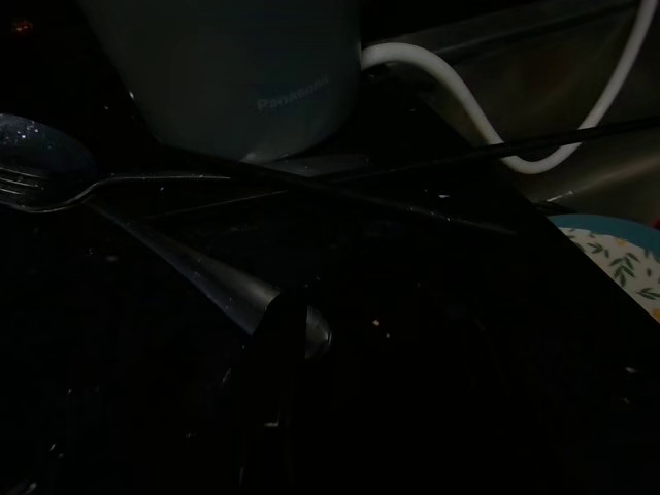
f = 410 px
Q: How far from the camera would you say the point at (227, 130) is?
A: 7 in
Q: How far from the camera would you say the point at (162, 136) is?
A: 8 in
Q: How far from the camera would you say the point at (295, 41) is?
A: 6 in
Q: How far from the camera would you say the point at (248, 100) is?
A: 6 in
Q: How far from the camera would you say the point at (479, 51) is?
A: 11 in
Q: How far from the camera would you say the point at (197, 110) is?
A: 7 in
